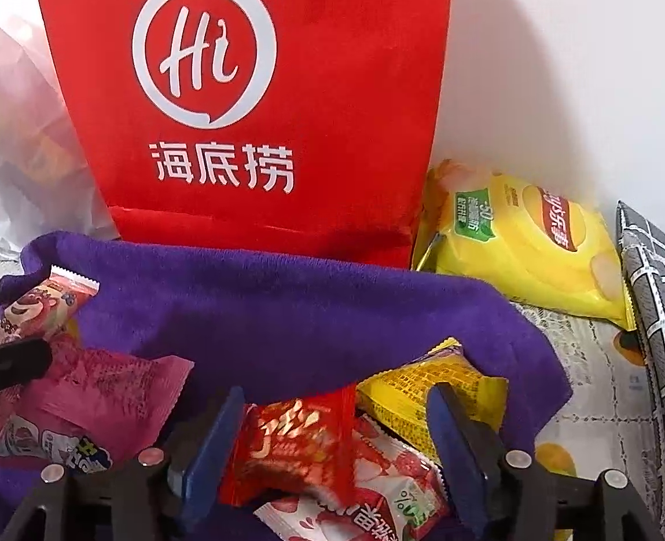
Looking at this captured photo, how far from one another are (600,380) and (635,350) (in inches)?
2.17

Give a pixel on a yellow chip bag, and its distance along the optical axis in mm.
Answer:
[525, 245], 207 mm

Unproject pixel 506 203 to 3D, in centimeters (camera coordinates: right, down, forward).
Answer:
(11.9, -4.8, 22.3)

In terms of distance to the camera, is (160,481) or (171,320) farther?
(171,320)

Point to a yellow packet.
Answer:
(426, 384)

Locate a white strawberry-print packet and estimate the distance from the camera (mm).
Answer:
(368, 534), 113 mm

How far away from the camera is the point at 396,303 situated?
0.656 ft

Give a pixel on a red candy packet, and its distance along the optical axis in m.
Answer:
(293,448), 0.130 m

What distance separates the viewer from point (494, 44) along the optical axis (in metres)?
0.207

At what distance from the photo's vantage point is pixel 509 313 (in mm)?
178

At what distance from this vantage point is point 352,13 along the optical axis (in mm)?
112

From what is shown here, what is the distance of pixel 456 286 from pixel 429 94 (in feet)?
0.349

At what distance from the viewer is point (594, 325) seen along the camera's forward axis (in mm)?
210

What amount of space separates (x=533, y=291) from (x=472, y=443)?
166mm

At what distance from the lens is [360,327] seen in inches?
8.04

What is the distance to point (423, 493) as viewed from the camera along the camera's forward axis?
126 millimetres

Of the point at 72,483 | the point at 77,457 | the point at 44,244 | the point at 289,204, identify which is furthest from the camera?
the point at 44,244

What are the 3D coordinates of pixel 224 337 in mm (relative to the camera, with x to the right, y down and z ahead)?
(-65, 39, 203)

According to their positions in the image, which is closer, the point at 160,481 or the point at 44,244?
the point at 160,481

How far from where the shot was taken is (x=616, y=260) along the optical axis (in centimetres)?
21.2

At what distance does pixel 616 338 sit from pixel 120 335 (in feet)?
1.158

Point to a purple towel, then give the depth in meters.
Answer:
(305, 309), 0.212 meters
